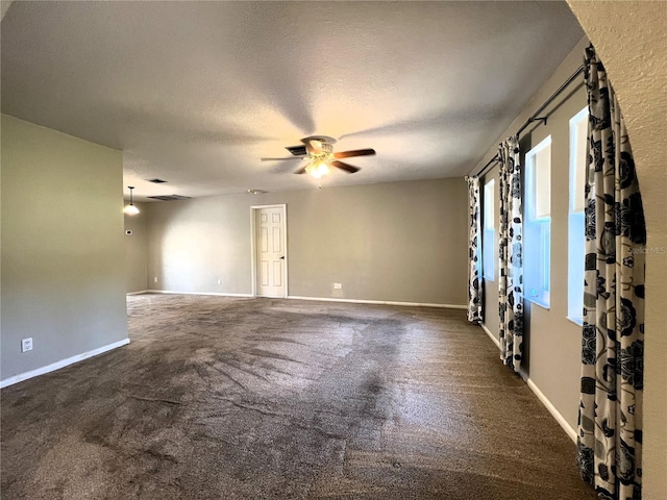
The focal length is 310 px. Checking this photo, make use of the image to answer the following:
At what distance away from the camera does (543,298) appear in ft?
8.21

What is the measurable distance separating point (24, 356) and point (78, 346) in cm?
48

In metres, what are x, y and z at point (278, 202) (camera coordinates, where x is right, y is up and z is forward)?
(-1.24, 1.07, 6.93)

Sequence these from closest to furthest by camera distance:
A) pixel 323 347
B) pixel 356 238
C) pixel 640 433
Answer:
pixel 640 433 < pixel 323 347 < pixel 356 238

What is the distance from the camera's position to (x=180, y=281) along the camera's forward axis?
786cm

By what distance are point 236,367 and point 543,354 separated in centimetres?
270

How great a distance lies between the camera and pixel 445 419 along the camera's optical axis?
84.0 inches

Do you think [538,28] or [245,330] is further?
[245,330]

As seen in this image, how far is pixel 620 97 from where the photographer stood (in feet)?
2.62

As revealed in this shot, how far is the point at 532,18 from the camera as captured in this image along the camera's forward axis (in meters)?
1.60

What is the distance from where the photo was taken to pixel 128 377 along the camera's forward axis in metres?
2.87

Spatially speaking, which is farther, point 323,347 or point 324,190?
point 324,190

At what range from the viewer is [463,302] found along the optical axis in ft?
18.9

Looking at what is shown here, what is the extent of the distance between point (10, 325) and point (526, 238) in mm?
4679

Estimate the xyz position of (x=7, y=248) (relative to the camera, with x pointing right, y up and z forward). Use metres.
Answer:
(-2.94, 0.01, 2.77)

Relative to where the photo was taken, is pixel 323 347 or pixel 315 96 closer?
pixel 315 96

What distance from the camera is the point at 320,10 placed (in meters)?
1.54

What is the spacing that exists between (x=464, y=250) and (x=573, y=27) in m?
4.40

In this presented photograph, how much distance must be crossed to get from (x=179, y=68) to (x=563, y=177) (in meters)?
2.66

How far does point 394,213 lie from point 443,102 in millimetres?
3588

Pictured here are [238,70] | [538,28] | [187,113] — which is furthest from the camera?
[187,113]

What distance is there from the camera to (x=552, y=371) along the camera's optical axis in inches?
86.0

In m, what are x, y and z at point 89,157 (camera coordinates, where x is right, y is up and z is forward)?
(-2.77, 1.05, 3.48)
